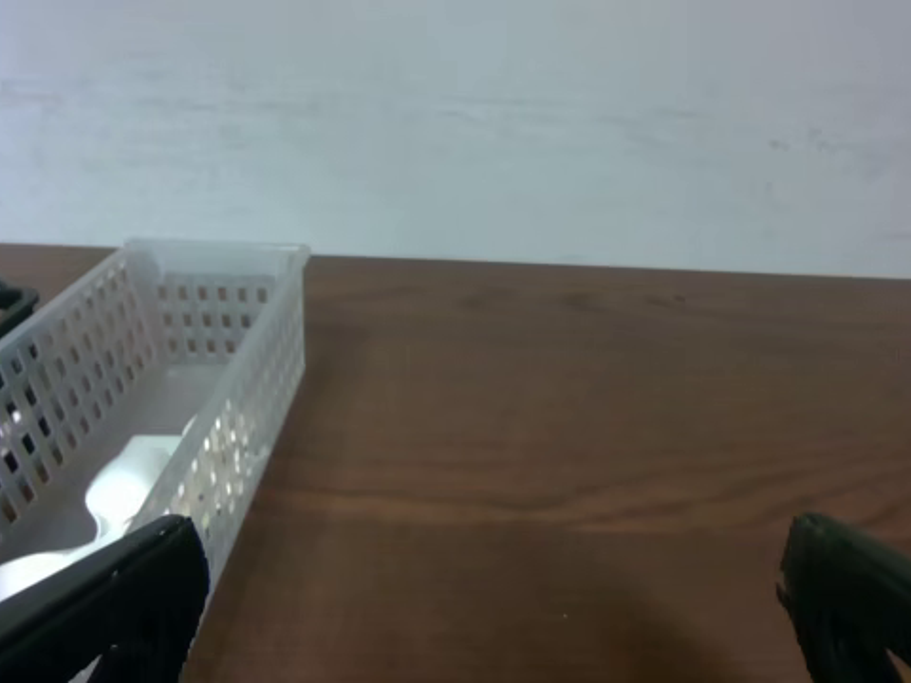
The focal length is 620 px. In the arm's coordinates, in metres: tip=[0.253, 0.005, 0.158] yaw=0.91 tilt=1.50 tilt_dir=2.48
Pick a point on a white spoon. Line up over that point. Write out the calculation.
White spoon: at (118, 490)
Where the gripper would land: below the image
Gap right in the image ~ -0.188 m
Gap up in the image ~ 0.175 m
Image right, in the arm's axes = (cos(yaw), sin(yaw)) = (cos(0.91), sin(0.91)) = (0.614, 0.790)
Image up, in the arm's axes = (-sin(yaw), cos(yaw)) = (-0.790, 0.614)
Move = gap right * image right + gap up * image up = -0.188 * (0.614, 0.790) + 0.175 * (-0.790, 0.614) = (-0.254, -0.041) m
Target = tip + move = (0.253, 0.005) + (-0.254, -0.041) = (-0.001, -0.036) m
Distance to move = sqrt((-0.254)**2 + (-0.041)**2) = 0.257 m
Lined up before the move (within 0.02 m)? 0.257 >= 0.02, so no
